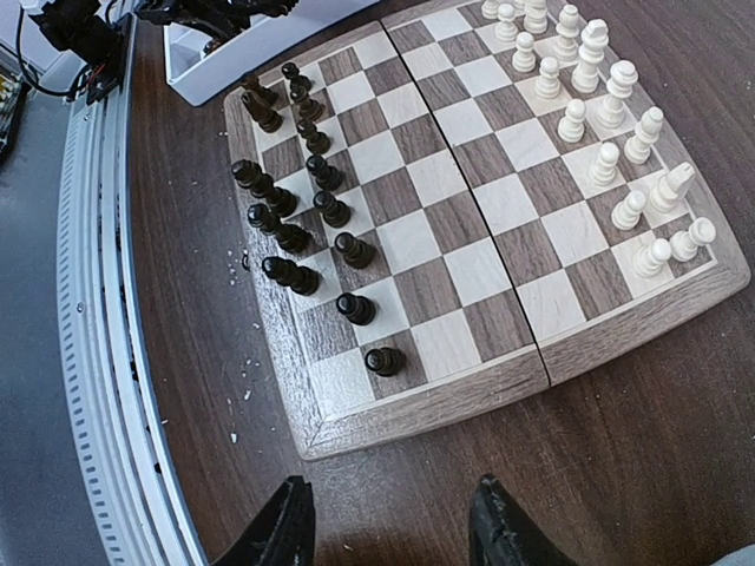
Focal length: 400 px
distance from camera to the board located at (504, 288) in metres? A rough figure will do. Number only. Answer: 0.20
Is the board located at (504, 288) leftwards compared to the claw? Answer: Nope
